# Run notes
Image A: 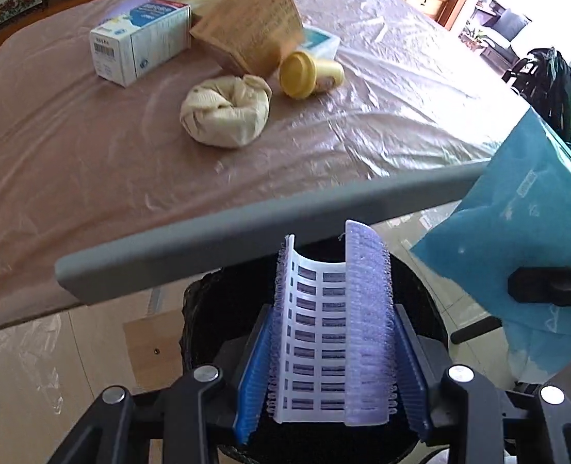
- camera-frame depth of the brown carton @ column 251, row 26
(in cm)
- I'd estimate 17.1cm.
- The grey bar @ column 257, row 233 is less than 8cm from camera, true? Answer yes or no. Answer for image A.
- No
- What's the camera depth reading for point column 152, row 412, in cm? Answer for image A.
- Estimated at 6.6cm.
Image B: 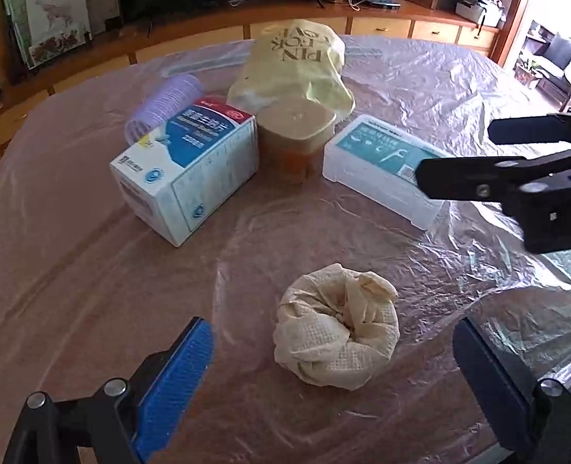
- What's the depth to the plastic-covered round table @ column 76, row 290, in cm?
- It's 15.4cm away.
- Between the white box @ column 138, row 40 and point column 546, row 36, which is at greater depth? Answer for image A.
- Point column 546, row 36 is the farther one.
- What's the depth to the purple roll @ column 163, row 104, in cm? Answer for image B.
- Estimated at 20.6cm.
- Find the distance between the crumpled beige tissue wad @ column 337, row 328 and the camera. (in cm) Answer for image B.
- 11.7cm.
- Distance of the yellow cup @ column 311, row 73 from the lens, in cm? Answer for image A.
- Around 19.4cm.
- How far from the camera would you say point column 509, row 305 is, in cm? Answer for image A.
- It's about 11.9cm away.
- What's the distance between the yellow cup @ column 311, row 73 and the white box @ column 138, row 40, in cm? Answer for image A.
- I get 12.9cm.
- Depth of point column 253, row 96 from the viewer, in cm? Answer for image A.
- 16.8cm.
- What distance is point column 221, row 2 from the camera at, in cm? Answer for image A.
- Around 17.1cm.
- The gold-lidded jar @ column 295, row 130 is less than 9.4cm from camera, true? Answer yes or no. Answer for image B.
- No
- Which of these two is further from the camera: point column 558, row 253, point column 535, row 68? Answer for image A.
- Point column 535, row 68, it's more distant.
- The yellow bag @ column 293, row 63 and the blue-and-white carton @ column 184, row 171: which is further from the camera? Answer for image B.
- That's the yellow bag.
